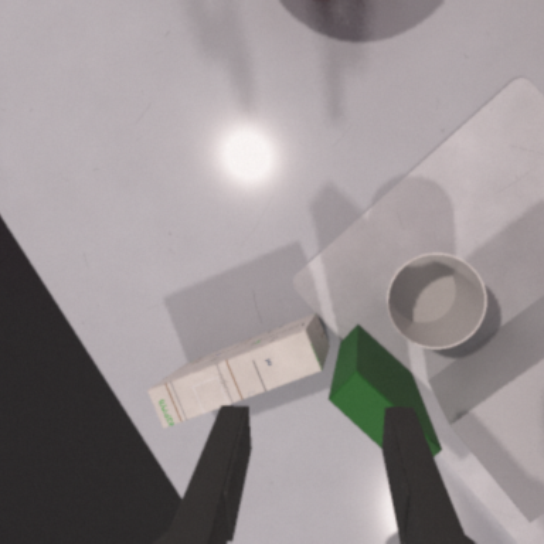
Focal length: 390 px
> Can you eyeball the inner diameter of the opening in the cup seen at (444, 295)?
5.6 cm
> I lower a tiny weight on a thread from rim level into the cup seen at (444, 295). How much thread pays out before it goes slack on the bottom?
5.2 cm
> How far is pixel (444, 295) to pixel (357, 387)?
12.7 cm
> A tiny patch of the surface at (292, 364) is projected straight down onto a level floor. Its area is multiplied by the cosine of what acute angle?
0°
